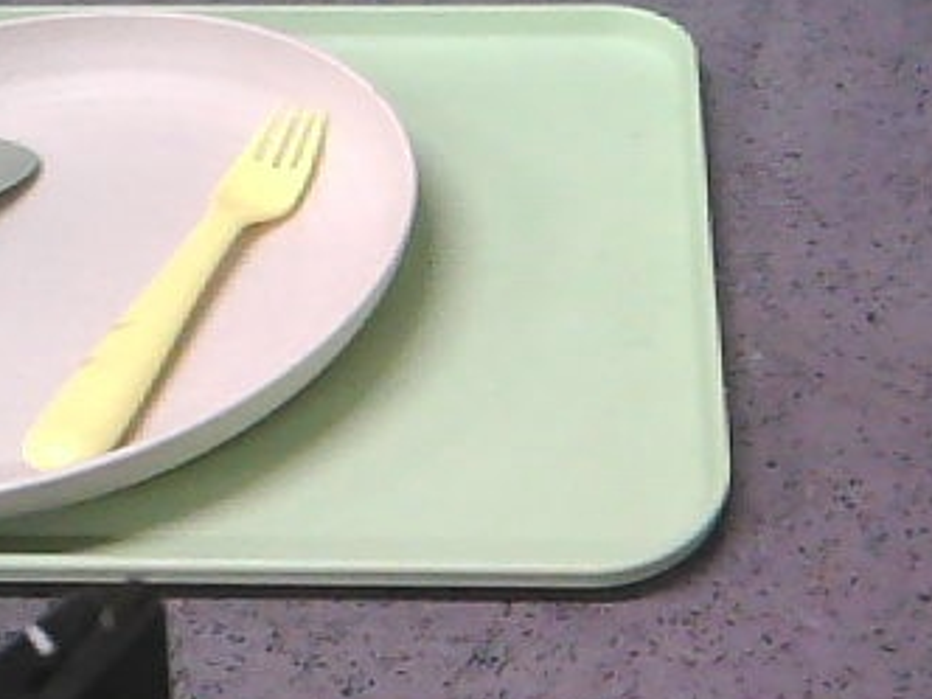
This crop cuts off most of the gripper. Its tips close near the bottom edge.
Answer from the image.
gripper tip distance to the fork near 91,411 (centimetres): 28.2
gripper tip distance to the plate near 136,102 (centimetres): 40.1
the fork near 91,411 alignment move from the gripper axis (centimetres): left by 12.6 and down by 8.6
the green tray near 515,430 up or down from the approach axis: down
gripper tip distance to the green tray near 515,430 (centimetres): 24.5
